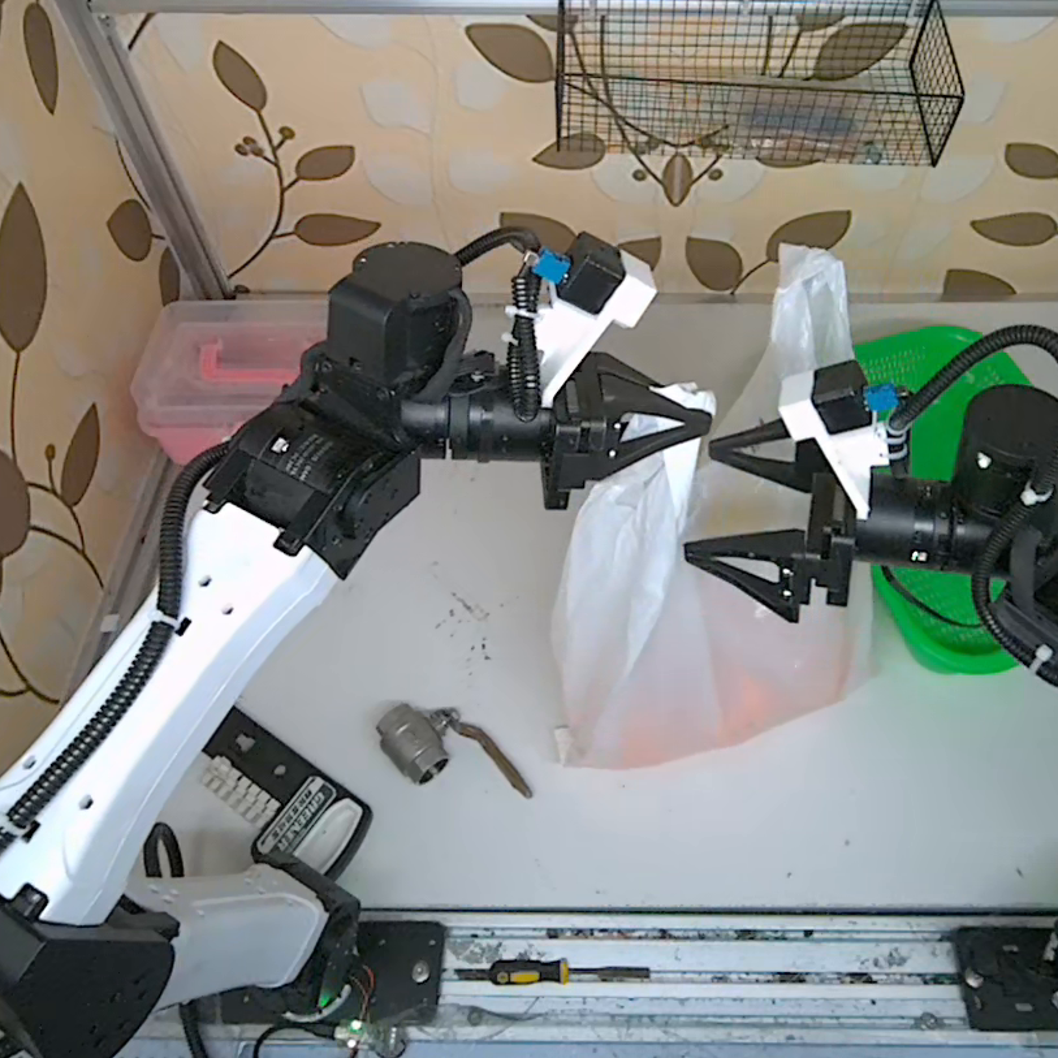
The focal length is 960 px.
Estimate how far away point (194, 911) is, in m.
0.518
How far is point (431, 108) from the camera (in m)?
1.053
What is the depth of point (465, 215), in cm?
117.3
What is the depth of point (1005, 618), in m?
0.534
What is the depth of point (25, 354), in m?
0.889
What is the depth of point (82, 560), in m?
0.986
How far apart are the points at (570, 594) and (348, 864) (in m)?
0.332
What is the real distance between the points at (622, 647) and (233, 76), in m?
0.751
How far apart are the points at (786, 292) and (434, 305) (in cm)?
36.6
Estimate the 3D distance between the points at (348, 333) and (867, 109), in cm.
65.6
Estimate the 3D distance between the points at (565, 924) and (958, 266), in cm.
89.4
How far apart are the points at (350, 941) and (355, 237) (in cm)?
80.3
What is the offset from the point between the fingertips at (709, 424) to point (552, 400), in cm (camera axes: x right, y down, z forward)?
-9.3, -1.5, -4.2
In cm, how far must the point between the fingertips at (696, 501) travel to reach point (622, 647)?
12.9
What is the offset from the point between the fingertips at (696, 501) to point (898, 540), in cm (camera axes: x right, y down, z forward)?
11.6, 1.7, -5.7
